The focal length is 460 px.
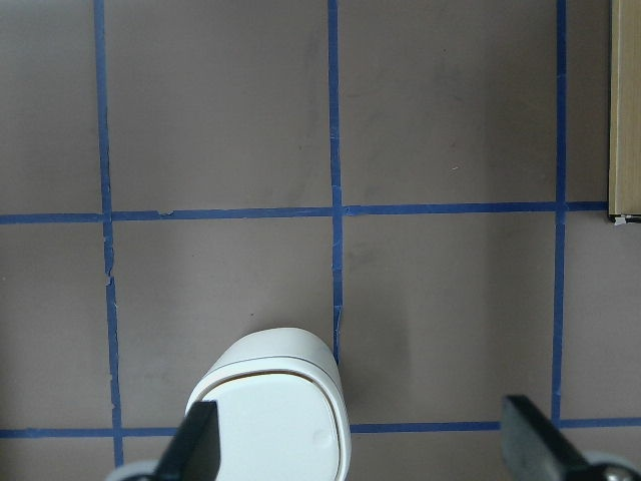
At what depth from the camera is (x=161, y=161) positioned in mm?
484

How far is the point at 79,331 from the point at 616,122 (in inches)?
23.80

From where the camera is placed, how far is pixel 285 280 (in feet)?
1.62

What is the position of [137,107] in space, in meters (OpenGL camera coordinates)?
(-0.196, 0.135, -0.480)

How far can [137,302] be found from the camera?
1.627 feet

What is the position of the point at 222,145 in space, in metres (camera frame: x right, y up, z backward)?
(-0.108, 0.096, -0.483)

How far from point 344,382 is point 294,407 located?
0.15 metres

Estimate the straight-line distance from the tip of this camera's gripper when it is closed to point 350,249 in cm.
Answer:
33.5

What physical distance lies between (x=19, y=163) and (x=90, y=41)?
0.15 m

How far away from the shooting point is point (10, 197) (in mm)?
487

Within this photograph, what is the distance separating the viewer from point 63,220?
0.49 metres

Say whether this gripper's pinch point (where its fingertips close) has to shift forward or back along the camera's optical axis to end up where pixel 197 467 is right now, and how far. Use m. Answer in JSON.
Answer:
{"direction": "back", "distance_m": 0.039}

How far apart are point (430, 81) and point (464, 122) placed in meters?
0.06

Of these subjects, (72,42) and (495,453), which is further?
(495,453)

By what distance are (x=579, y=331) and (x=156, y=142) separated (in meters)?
0.49

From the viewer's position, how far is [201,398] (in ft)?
1.20

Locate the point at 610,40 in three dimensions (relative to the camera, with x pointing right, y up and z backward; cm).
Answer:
(29.2, 20.2, -47.2)

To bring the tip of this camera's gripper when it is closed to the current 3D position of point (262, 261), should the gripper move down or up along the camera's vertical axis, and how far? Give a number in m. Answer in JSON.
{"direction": "up", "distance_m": 0.035}

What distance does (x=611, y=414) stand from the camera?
0.50m

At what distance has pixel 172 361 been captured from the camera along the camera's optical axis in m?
0.50

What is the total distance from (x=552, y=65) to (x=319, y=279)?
0.33 m

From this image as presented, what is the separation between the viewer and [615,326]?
1.626 feet

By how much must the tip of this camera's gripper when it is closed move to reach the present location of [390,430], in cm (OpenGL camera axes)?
(5.9, -15.1, -34.5)
